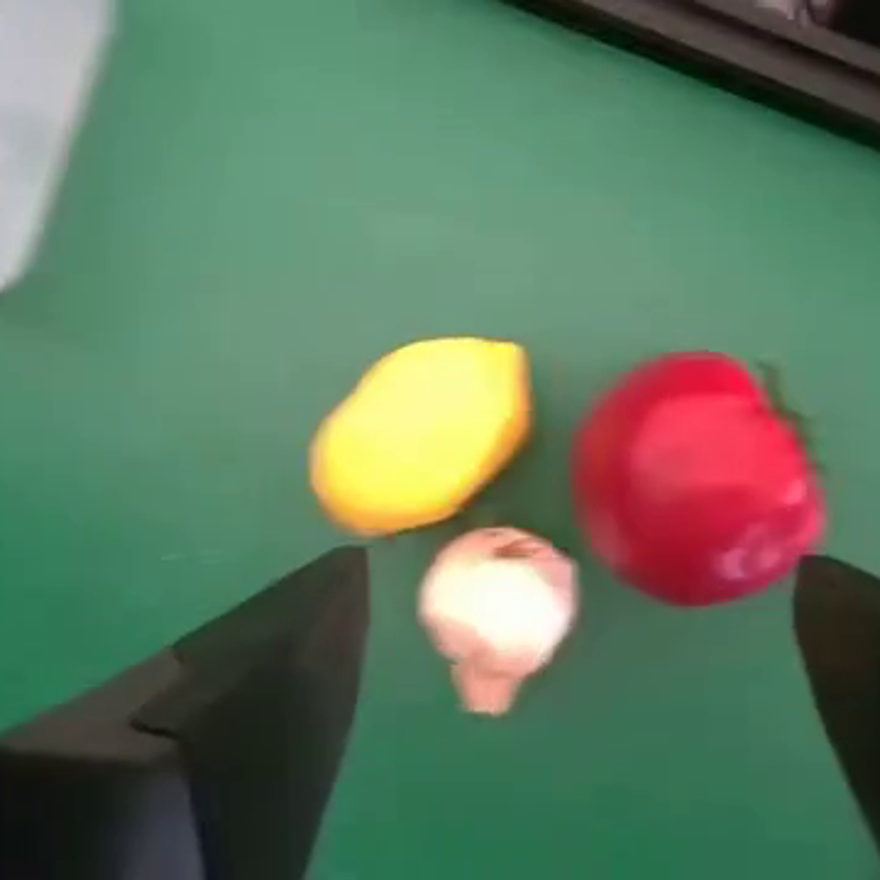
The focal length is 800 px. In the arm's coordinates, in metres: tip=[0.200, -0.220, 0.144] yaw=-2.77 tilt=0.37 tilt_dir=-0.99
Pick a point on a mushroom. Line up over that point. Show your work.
Mushroom: at (495, 607)
Going straight down, the gripper lands at: (588, 518)
Gap right in the image ≈ -0.026 m
Gap up in the image ≈ -0.024 m
Image right, in the arm's axes = (cos(yaw), sin(yaw)) = (cos(-2.77), sin(-2.77)) = (-0.932, -0.363)
Image up, in the arm's axes = (-sin(yaw), cos(yaw)) = (0.363, -0.932)
Move = gap right × image right + gap up × image up = -0.026 × (-0.932, -0.363) + (-0.024) × (0.363, -0.932) = (0.016, 0.032) m
Goal = tip + move = (0.200, -0.220) + (0.016, 0.032) = (0.216, -0.188) m
Distance to move = √(0.016² + 0.032²) = 0.036 m
Lined up before the move (within 0.02 m)? 0.036 ≥ 0.02, so no
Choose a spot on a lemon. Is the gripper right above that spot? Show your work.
Lemon: at (421, 433)
Going straight down, the gripper lands at: (588, 518)
Gap right in the image ≈ -0.045 m
Gap up in the image ≈ 0.023 m
Image right, in the arm's axes = (cos(yaw), sin(yaw)) = (cos(-2.77), sin(-2.77)) = (-0.932, -0.363)
Image up, in the arm's axes = (-sin(yaw), cos(yaw)) = (0.363, -0.932)
Move = gap right × image right + gap up × image up = -0.045 × (-0.932, -0.363) + 0.023 × (0.363, -0.932) = (0.050, -0.005) m
Goal = tip + move = (0.200, -0.220) + (0.050, -0.005) = (0.250, -0.225) m
Distance to move = √(0.050² + (-0.005)²) = 0.050 m
Lined up (within 0.02 m)? 0.050 ≥ 0.02, so no
